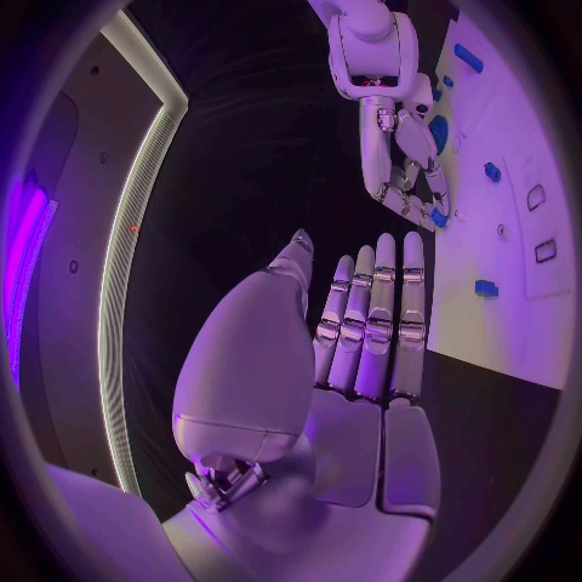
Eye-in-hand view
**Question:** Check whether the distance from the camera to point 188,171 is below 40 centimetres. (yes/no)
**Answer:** No.

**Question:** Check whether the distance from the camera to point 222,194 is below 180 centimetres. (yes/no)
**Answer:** Yes.

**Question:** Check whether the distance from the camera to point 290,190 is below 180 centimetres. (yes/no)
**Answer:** Yes.

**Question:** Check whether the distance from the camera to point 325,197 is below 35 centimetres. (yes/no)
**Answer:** No.

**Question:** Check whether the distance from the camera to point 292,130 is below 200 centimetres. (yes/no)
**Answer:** Yes.

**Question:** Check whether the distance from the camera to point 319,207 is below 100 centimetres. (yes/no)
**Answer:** Yes.

